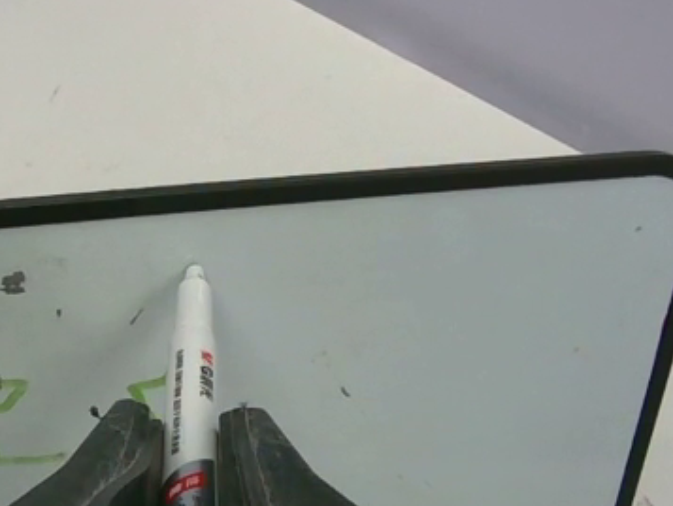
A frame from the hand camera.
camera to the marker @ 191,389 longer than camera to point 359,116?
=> no
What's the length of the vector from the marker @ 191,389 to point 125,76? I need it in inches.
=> 16.6 in
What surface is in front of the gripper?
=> A whiteboard with a black frame
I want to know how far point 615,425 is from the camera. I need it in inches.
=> 9.8 in
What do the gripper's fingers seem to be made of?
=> They seem to be made of dark rubber or plastic.
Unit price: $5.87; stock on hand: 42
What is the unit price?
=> $5.87
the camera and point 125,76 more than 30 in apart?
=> no
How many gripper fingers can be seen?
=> Two
